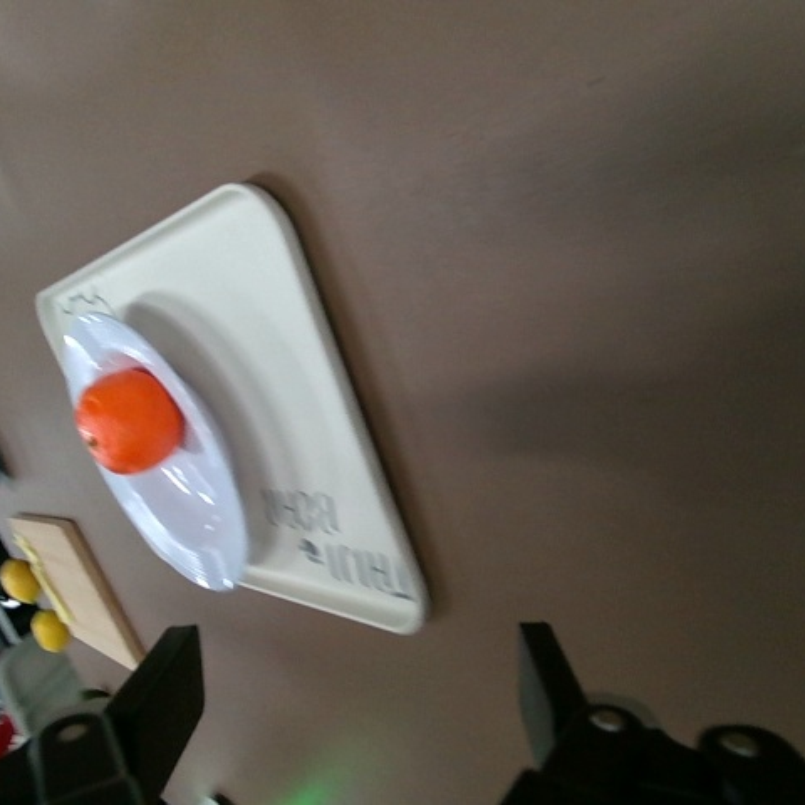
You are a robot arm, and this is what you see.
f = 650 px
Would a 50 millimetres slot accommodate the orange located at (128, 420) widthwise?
no
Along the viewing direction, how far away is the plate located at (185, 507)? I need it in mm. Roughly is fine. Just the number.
534
